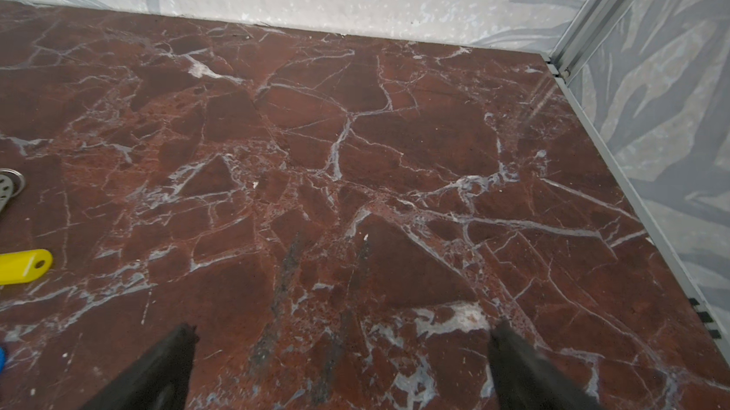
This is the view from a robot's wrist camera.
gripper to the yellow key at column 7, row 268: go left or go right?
Left.
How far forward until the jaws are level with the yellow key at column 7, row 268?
3.5 in.
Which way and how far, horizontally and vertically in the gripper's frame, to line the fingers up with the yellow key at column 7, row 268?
Left 8.6 in, down 2.2 in.
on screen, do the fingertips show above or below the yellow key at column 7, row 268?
Below.
